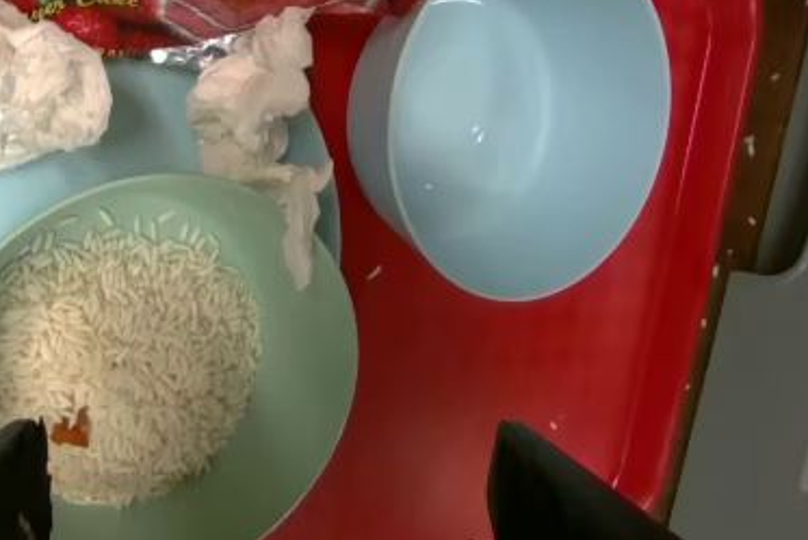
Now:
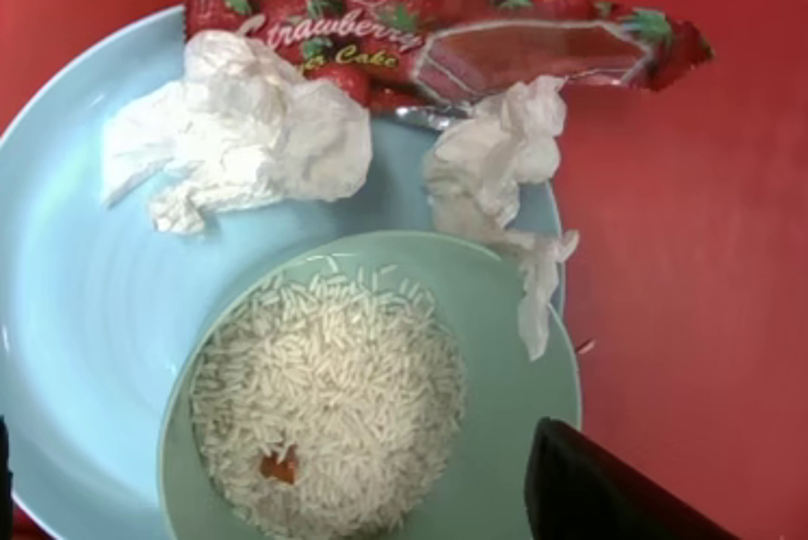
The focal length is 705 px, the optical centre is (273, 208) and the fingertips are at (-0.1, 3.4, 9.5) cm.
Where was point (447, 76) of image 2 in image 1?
[195, 14]
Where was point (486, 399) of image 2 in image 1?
[276, 333]
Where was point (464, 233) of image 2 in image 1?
[228, 172]
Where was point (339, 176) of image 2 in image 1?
[80, 124]
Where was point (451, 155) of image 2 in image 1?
[209, 94]
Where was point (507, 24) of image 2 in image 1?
out of view
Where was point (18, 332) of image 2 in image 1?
out of view
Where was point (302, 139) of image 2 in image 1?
[30, 88]
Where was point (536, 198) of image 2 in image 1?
[303, 130]
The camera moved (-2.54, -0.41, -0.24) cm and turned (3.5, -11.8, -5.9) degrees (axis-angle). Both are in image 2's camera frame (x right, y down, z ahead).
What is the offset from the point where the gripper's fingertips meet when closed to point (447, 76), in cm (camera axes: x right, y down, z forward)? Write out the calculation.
In image 1: (195, 14)
Lens distortion: small
Corrected for the turn = (195, 14) rotated by (-3.5, 11.8, 5.9) degrees = (359, 60)
Shift in x = 359 - 447 = -88 px
Pixels from centre = 359 - 273 = 86 px
Depth = (focal length * move right - pixels from centre * move ahead) / shift = (705 * (-2.54) - 86 * (-0.24)) / (-88) = (-1790.7 - (-20.64)) / (-88) = -1770.06 / (-88) = 20.1 cm
Right of the camera = (x - centre x) * depth / focal length = (447 - 273) * 20.1 / 705 = 5.0 cm
Down from the camera = (y - centre y) * depth / focal length = (76 - 208) * 20.1 / 705 = -3.8 cm
Offset = (right, down, depth) - fingertips = (5.0, -3.8, 20.1) - (-0.1, 3.4, 9.5) = (5.1, -7.2, 10.6) cm
Is that point where the fingertips would close? no
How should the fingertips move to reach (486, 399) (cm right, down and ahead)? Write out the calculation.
In image 1: (276, 333)
Lens distortion: small
Corrected for the turn = (276, 333) rotated by (-3.5, 11.8, 5.9) degrees = (408, 388)
Shift in x = 408 - 486 = -78 px
Pixels from centre = 408 - 273 = 135 px
Depth = (focal length * move right - pixels from centre * move ahead) / shift = (705 * (-2.54) - 135 * (-0.24)) / (-78) = (-1790.7 - (-32.4)) / (-78) = -1758.3 / (-78) = 22.5 cm
Right of the camera = (x - centre x) * depth / focal length = (486 - 273) * 22.5 / 705 = 6.8 cm
Down from the camera = (y - centre y) * depth / focal length = (399 - 208) * 22.5 / 705 = 6.1 cm
Offset = (right, down, depth) - fingertips = (6.8, 6.1, 22.5) - (-0.1, 3.4, 9.5) = (6.9, 2.7, 13.0) cm
Is that point where the fingertips would close? no
